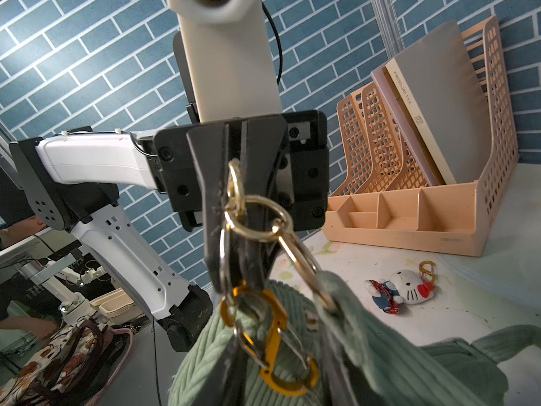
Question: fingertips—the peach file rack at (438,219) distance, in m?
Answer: 0.435 meters.

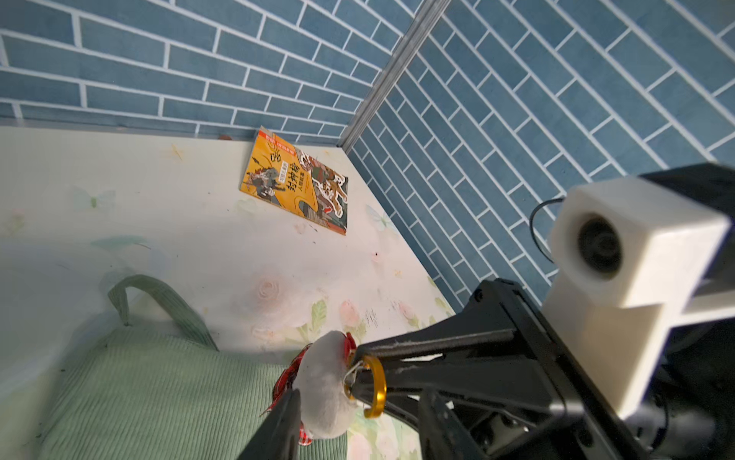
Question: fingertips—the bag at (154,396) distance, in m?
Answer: 0.285 meters.

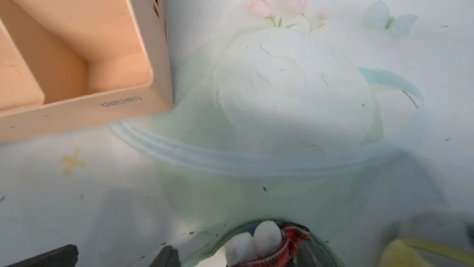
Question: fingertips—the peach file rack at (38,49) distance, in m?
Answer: 0.181 meters.

